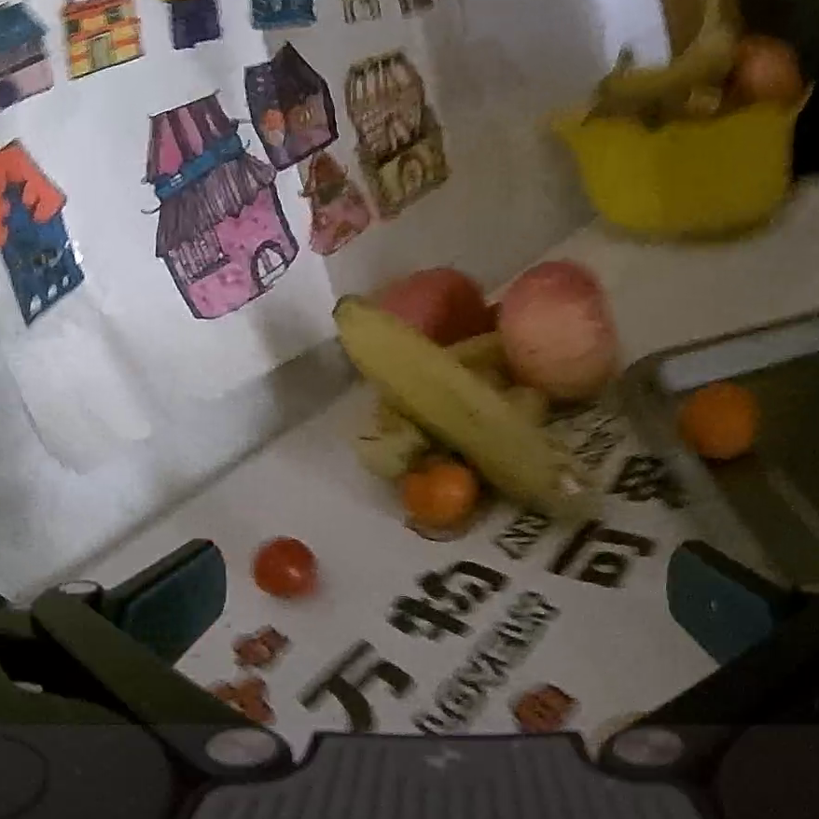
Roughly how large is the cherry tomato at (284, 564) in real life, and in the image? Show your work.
Actual span ≈ 2.6 cm
Edge pixels: (284, 536), (284, 600)
Apparent span = 600 − 536 = 64 px
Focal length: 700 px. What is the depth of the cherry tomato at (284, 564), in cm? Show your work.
Depth = focal length × actual span / apparent span = 700 × 2.6 / 64 = 28.4 cm
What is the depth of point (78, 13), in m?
0.262
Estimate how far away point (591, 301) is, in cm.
31.4
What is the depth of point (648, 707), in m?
0.187
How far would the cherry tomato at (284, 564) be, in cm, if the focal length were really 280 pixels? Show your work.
Depth = focal length × actual span / apparent span = 280 × 2.6 / 64 = 11.4 cm
